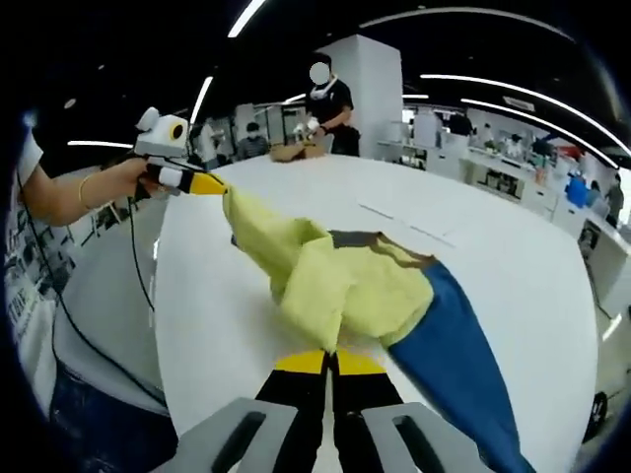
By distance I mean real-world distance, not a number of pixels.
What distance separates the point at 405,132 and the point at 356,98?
31.18 inches

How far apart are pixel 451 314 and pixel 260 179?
3.129 ft

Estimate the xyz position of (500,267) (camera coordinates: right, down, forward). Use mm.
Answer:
(361, 32, 320)

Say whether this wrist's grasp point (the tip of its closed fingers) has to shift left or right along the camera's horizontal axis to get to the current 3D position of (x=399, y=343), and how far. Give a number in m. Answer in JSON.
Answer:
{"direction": "right", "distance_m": 0.079}

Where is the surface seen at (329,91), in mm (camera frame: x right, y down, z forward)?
(34, -1308, 1327)

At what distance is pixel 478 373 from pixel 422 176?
0.88 metres

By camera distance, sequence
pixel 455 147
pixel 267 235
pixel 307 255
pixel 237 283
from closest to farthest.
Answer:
pixel 307 255 → pixel 267 235 → pixel 237 283 → pixel 455 147

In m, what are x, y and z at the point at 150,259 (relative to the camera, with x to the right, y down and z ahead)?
(-0.474, 0.020, 0.419)

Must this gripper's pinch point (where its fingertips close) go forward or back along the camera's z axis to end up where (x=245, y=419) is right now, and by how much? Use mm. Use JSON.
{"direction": "back", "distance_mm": 81}

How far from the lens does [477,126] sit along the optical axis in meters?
3.44

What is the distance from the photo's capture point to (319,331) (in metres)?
0.12

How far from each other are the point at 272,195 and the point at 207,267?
1.358 feet

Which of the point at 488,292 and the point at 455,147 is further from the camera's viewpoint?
the point at 455,147

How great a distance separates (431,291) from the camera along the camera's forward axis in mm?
279

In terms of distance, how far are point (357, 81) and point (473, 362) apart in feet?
9.84

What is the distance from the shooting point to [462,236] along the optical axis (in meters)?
0.42

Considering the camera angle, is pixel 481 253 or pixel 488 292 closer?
pixel 488 292

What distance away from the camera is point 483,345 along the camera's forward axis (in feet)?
0.65

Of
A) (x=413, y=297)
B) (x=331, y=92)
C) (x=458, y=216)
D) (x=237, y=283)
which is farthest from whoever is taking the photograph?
(x=331, y=92)

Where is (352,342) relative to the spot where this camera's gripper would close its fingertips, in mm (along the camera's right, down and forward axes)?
(22, 56, 112)

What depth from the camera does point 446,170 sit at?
193.9cm

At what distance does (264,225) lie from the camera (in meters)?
0.18

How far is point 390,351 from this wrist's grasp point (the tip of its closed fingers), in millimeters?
134

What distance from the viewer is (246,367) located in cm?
20.5

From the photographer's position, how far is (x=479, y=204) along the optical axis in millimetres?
584

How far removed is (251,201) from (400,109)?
336.8 cm

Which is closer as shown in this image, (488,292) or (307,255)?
(307,255)
